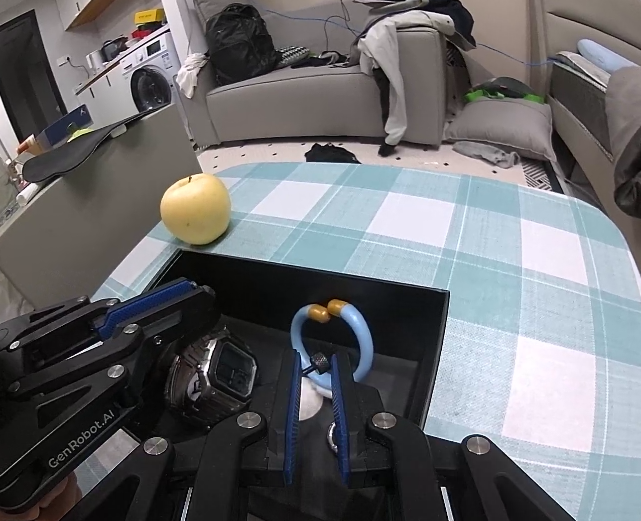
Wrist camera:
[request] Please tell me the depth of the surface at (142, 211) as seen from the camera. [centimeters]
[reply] 39.7
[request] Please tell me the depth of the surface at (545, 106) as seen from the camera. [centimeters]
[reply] 99.0
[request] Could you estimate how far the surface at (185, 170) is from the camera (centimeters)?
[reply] 45.4
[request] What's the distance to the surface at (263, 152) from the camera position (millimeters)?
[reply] 1423
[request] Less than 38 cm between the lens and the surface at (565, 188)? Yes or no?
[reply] no
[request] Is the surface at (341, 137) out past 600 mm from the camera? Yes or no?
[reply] yes
